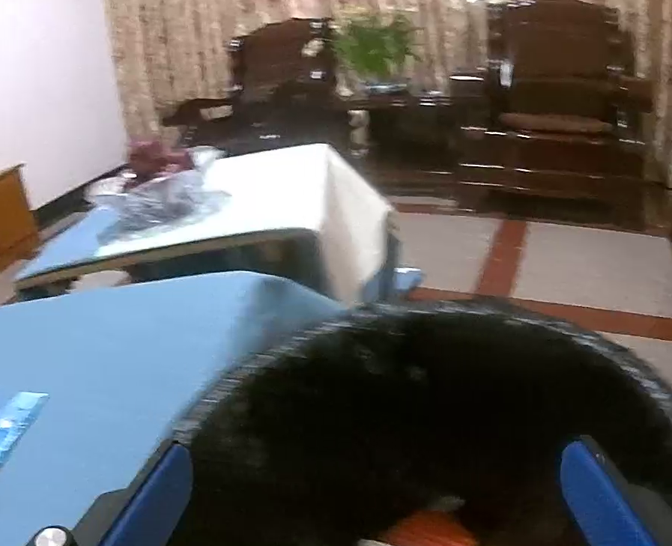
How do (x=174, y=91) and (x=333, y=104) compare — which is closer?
(x=333, y=104)

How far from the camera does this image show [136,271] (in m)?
0.68

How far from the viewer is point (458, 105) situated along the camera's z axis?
185.4 centimetres

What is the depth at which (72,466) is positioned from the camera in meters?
0.29

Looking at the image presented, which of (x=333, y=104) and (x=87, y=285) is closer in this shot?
(x=87, y=285)

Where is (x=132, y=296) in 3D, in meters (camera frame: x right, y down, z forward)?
(-0.253, 0.026, 0.533)

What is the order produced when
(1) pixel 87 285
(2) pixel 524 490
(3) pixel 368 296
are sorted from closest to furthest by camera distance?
(2) pixel 524 490 < (1) pixel 87 285 < (3) pixel 368 296

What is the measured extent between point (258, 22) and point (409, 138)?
1.46 meters

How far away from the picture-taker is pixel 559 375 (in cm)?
30.0

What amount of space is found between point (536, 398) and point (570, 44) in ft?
7.39

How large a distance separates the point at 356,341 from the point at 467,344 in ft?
0.28

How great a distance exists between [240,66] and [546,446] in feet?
9.75

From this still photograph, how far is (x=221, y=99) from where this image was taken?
269.0 centimetres

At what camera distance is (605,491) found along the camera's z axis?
0.249 ft

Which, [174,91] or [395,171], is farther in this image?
[174,91]

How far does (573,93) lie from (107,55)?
368.5 centimetres

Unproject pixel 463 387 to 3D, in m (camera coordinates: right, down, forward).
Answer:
(0.101, 0.091, 0.348)

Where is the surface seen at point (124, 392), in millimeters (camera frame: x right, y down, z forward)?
(-188, 101, 365)

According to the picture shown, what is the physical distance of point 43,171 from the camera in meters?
3.03

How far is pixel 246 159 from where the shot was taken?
1.12 m

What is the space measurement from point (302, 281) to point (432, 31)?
7.326 ft

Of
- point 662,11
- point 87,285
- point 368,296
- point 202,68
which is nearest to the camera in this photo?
point 87,285

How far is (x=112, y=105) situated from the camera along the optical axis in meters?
3.56
